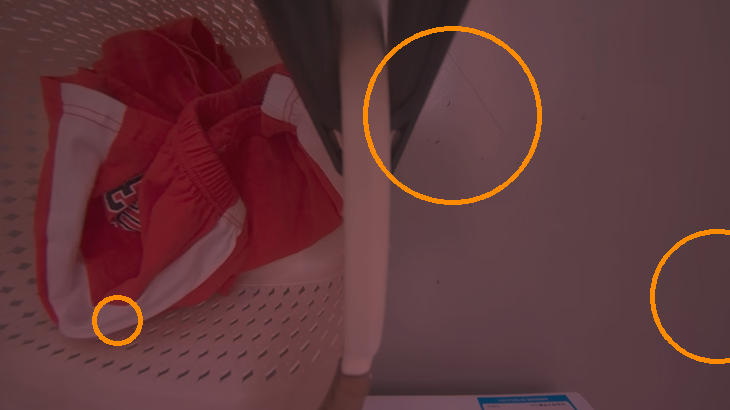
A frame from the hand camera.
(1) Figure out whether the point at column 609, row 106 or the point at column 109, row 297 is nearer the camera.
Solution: the point at column 109, row 297
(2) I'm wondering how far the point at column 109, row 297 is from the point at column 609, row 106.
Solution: approx. 0.365 m
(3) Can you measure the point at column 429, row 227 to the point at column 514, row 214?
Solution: approx. 0.067 m
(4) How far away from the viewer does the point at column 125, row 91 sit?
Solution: approx. 0.162 m
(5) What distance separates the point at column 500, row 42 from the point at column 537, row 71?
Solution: approx. 0.036 m
